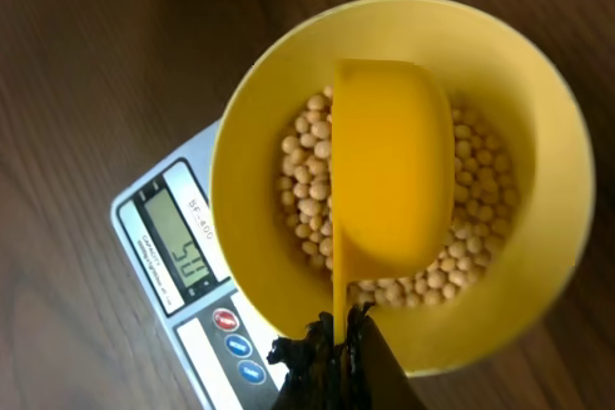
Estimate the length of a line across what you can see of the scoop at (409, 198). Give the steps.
Actual span ≈ 2.9 cm
Edges: (332, 200), (452, 197)
Apparent span = √((452 - 332)² + (200 - 197)²) = 120 px
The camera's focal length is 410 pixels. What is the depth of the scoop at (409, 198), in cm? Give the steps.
Depth = focal length × actual span / apparent span = 410 × 2.9 / 120 = 9.9 cm
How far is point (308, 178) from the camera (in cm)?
16.1
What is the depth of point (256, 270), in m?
0.144
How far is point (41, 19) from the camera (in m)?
0.257
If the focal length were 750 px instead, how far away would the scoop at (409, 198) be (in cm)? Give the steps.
Depth = focal length × actual span / apparent span = 750 × 2.9 / 120 = 18.1 cm
